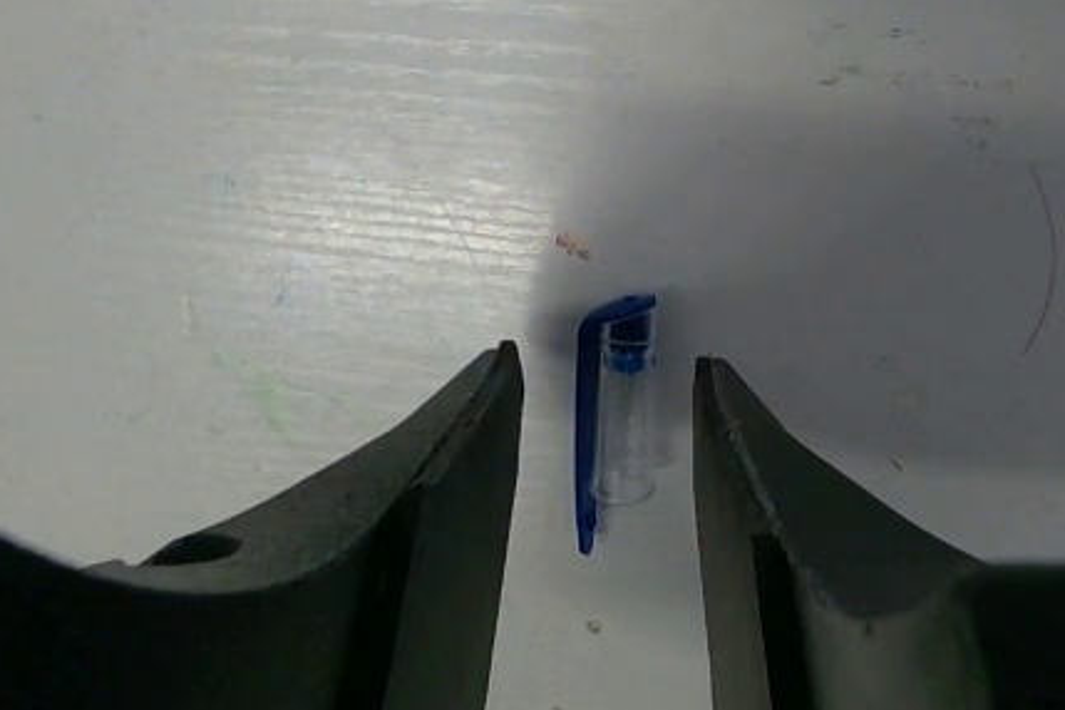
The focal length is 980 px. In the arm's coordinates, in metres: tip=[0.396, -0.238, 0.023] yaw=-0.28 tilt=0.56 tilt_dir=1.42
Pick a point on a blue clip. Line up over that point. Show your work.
Blue clip: pixel (634, 304)
Where the gripper would land: (613, 349)
Error right in the image ≈ 0.004 m
Error up in the image ≈ 0.007 m
Image right, in the arm's axes = (cos(yaw), sin(yaw)) = (cos(-0.28), sin(-0.28)) = (0.961, -0.276)
Image up, in the arm's axes = (-sin(yaw), cos(yaw)) = (0.276, 0.961)
Move = error right × image right + error up × image up = 0.004 × (0.961, -0.276) + 0.007 × (0.276, 0.961) = (0.006, 0.006) m
Goal = tip + move = (0.396, -0.238) + (0.006, 0.006) = (0.402, -0.232) m
Length of the move = √(0.006² + 0.006²) = 0.008 m
Lined up before the move (within 0.02 m)? 0.008 < 0.02, so yes
